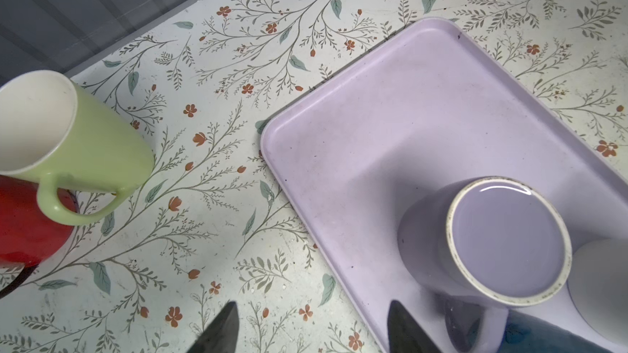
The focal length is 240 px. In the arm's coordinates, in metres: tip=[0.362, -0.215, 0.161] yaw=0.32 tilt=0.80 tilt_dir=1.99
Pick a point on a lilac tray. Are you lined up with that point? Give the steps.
Lilac tray: pixel (377, 129)
Spot straight below the gripper: (325, 286)
Error right in the image ≈ 0.062 m
Error up in the image ≈ 0.150 m
Image right, in the arm's axes = (cos(yaw), sin(yaw)) = (cos(0.32), sin(0.32)) = (0.949, 0.315)
Image up, in the arm's axes = (-sin(yaw), cos(yaw)) = (-0.315, 0.949)
Move = error right · image right + error up · image up = 0.062 · (0.949, 0.315) + 0.150 · (-0.315, 0.949) = (0.012, 0.162) m
Target = tip + move = (0.362, -0.215) + (0.012, 0.162) = (0.374, -0.053) m
Distance to move = √(0.012² + 0.162²) = 0.162 m
Lined up (within 0.02 m)? 0.162 ≥ 0.02, so no
